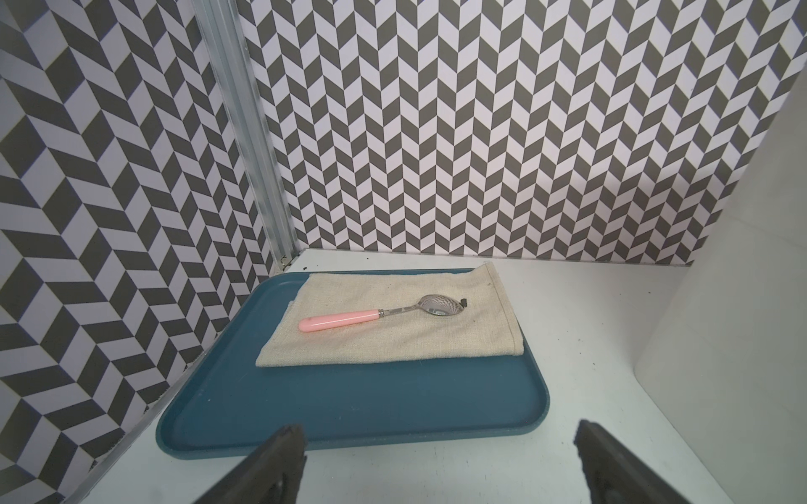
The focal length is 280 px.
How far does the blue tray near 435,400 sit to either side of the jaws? right: 0.8 centimetres
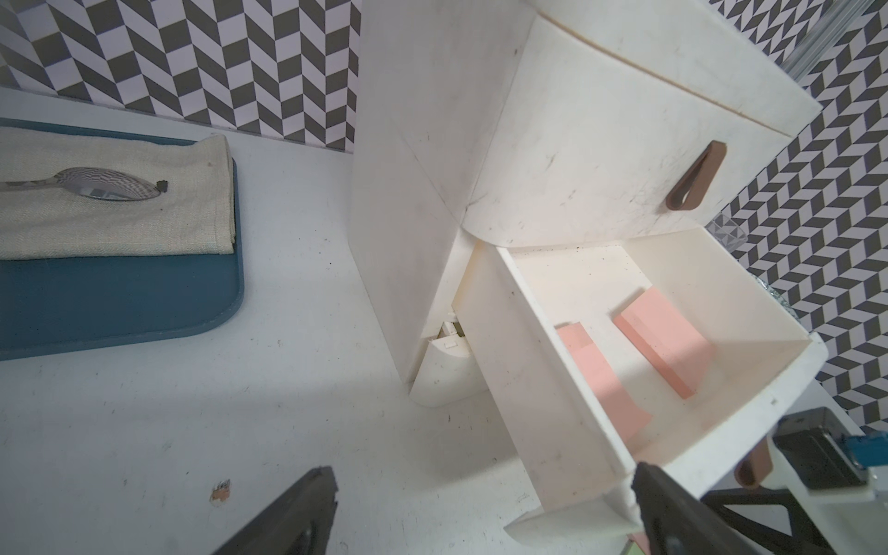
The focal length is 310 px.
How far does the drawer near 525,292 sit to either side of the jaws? right: 2.6 centimetres
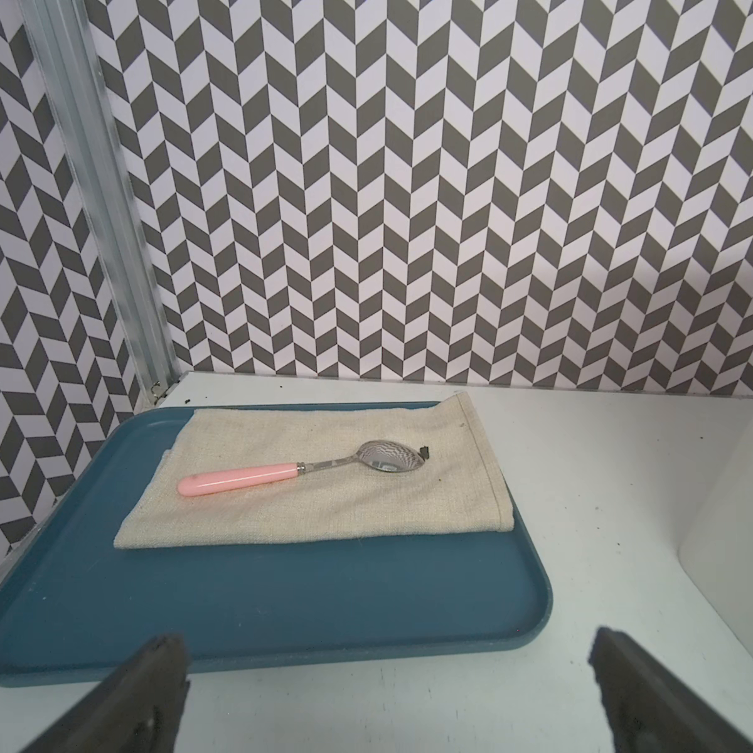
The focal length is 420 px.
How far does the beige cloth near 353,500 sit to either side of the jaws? left: 1.0 centimetres
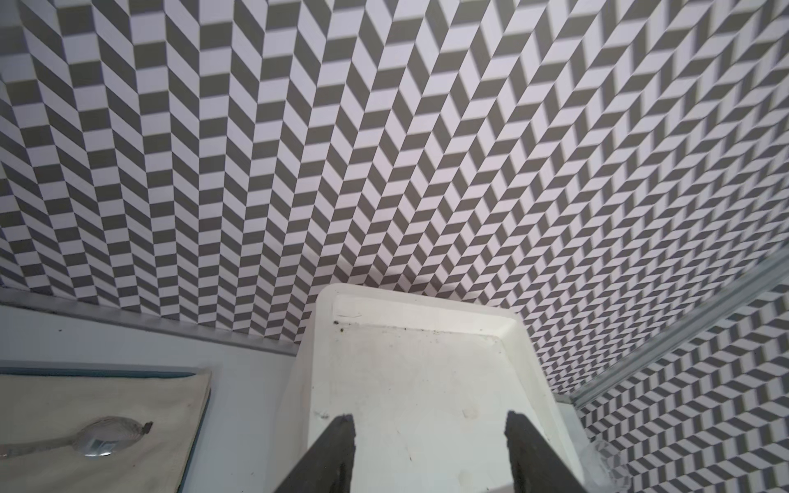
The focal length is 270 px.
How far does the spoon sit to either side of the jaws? left: 35.1 centimetres
